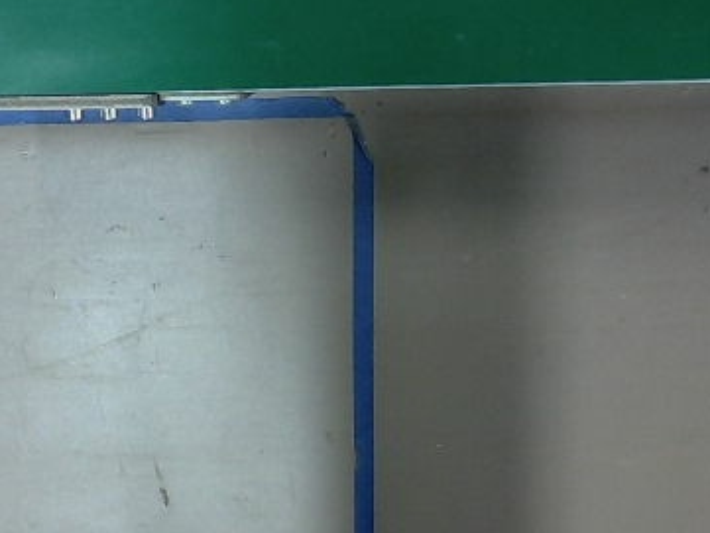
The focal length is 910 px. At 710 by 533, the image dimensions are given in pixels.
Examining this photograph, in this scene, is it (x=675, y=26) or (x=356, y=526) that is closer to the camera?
(x=675, y=26)

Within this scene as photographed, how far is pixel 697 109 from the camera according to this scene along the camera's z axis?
440 millimetres

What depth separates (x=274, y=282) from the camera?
0.442 meters

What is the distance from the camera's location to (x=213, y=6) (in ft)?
1.137

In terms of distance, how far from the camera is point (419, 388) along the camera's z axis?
459 millimetres

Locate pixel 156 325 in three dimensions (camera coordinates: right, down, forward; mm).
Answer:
(-98, 29, 443)

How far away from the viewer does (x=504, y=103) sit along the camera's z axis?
432 mm

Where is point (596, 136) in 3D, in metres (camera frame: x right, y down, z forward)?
(0.113, -0.061, 0.439)

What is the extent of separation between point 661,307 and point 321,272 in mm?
167

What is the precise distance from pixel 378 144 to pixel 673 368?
18.5 centimetres

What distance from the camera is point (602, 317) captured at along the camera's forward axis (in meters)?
0.458

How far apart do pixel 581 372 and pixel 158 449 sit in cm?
21.5

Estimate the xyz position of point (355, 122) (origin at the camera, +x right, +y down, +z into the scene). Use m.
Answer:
(0.000, -0.067, 0.429)

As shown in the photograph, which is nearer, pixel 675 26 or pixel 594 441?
pixel 675 26

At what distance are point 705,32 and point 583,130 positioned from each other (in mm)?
85

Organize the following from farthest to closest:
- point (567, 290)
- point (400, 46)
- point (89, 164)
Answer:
1. point (567, 290)
2. point (89, 164)
3. point (400, 46)

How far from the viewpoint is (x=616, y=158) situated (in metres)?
0.442

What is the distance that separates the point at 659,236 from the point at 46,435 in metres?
0.318

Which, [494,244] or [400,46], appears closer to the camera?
[400,46]

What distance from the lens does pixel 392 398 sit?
0.459 metres

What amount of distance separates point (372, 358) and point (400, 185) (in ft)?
0.285

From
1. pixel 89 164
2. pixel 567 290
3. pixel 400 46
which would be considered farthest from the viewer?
pixel 567 290

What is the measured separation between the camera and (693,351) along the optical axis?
18.31 inches
